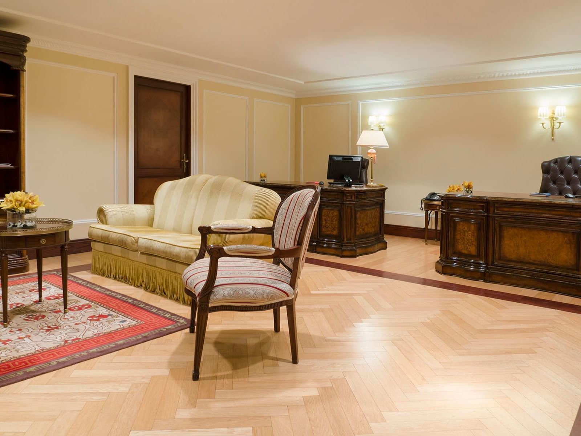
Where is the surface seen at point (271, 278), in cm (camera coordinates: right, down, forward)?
(-10, 34, 262)

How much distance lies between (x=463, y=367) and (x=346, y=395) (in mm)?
798

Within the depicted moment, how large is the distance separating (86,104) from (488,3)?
15.5 ft

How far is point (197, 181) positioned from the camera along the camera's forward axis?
4.71 m

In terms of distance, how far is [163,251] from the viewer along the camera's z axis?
3889 mm

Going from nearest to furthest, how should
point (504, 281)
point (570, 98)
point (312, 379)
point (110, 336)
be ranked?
point (312, 379) < point (110, 336) < point (504, 281) < point (570, 98)

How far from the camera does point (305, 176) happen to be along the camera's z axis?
9.30m

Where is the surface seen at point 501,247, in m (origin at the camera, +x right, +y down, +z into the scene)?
(2.10, 0.29, 4.66)

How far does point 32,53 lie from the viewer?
539cm

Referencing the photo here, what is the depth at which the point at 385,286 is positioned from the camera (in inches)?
178

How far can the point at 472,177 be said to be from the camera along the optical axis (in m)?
7.33

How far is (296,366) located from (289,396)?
355 mm

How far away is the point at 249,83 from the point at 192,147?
167 cm

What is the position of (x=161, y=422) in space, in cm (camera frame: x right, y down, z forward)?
(-56, 89, 204)

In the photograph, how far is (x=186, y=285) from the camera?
8.96 ft

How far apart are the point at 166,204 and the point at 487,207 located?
3.27 metres

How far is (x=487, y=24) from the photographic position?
4.77m

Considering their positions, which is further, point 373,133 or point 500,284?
point 373,133

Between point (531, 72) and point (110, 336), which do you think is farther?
point (531, 72)

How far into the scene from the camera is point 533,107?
6.70 m

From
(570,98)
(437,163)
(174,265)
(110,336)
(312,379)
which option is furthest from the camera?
(437,163)

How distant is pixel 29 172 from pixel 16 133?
24.4 inches

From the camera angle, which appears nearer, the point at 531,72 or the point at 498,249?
the point at 498,249
